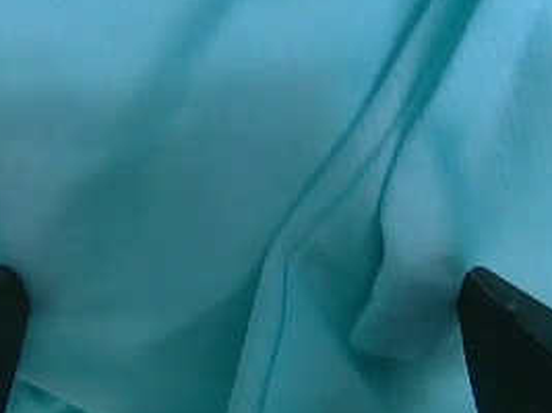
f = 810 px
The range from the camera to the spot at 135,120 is 0.136 meters.
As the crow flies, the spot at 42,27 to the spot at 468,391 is 0.105 meters.
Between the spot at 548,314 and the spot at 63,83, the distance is 0.083 meters.
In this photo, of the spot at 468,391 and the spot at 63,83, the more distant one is the spot at 468,391.
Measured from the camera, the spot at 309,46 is 0.136 meters away.
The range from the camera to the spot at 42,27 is 0.128 meters.
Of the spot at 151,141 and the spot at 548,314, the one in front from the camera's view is the spot at 548,314.
